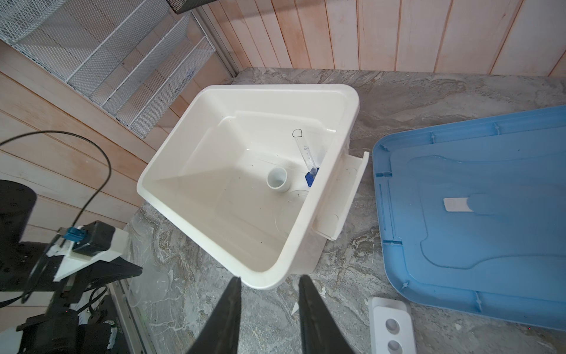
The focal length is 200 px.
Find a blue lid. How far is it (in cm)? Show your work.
Location: (470, 181)
Edges: (469, 120), (469, 312)
Apparent span = 312 - 120 = 192 px
Real span ≈ 25.4 cm
Depth = focal length * real span / apparent span = 200 * 25.4 / 192 = 26.5 cm
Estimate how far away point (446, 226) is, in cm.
26.9
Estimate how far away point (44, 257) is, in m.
0.259
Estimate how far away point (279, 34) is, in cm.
53.7
